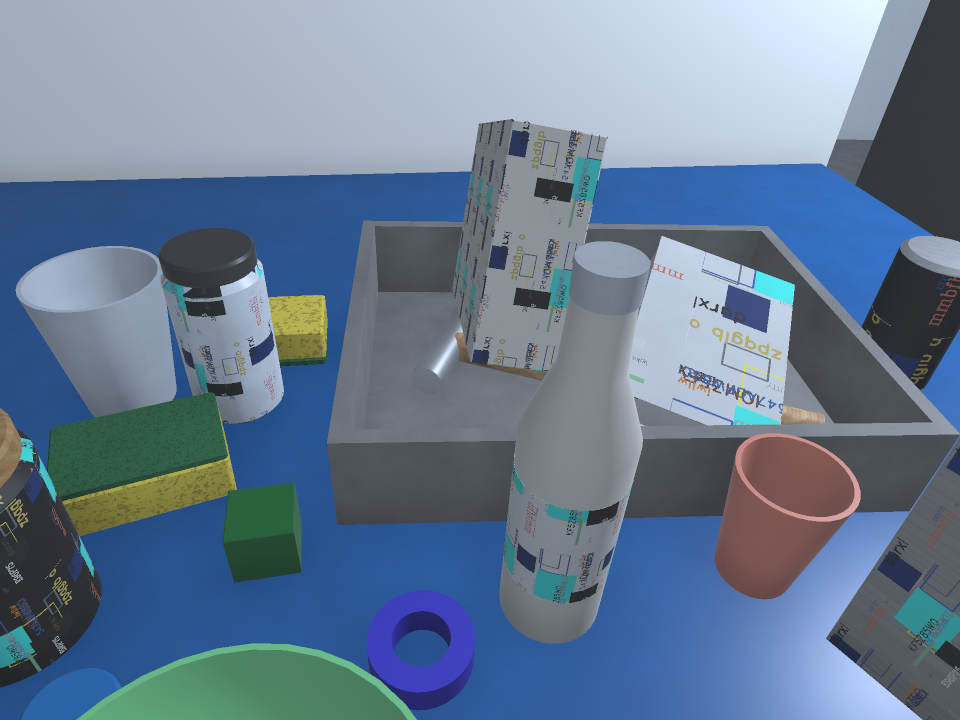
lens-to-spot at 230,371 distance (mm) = 472
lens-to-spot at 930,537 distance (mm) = 316
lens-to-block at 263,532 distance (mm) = 382
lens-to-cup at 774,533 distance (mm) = 364
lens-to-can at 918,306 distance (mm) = 529
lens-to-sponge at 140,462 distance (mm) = 420
